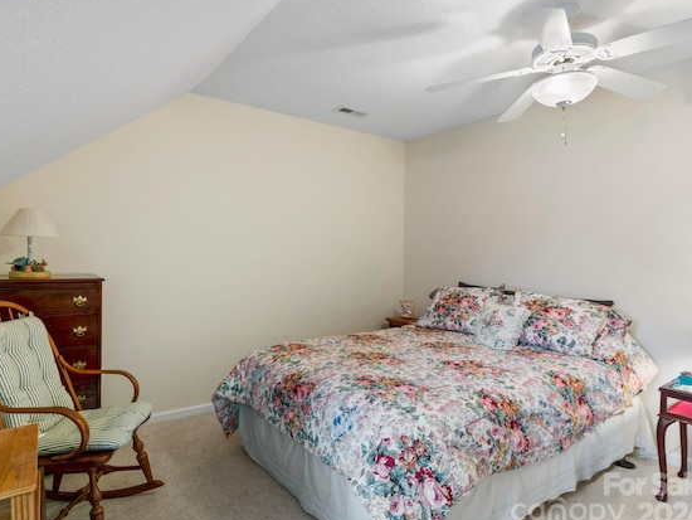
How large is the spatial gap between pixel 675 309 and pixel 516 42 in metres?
1.93

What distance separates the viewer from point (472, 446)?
70.1 inches

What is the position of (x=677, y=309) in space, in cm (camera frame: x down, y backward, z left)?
(30, -279, -207)

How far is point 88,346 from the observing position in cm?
254

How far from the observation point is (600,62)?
8.96ft

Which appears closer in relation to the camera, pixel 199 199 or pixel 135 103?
pixel 135 103

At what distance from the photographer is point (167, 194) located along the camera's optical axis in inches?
128

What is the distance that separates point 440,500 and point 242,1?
2033 mm

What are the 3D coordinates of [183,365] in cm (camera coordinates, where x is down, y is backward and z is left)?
(83, -338, 129)

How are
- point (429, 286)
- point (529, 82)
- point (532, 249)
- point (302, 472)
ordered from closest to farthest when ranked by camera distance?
point (302, 472) < point (529, 82) < point (532, 249) < point (429, 286)

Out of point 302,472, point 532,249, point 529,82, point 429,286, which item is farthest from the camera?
point 429,286

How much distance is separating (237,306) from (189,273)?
496 mm

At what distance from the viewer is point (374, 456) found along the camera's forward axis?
1.70m

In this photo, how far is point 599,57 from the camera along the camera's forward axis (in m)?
2.02

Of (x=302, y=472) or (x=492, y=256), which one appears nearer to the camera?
(x=302, y=472)

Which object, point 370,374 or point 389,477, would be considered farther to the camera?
point 370,374

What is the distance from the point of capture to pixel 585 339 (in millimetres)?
2804

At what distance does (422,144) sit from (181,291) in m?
2.77

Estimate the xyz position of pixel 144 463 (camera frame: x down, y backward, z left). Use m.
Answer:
(1.07, -2.27, 1.07)

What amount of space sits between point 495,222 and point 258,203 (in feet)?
6.78

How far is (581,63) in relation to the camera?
7.03ft

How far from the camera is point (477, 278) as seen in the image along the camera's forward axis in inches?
155
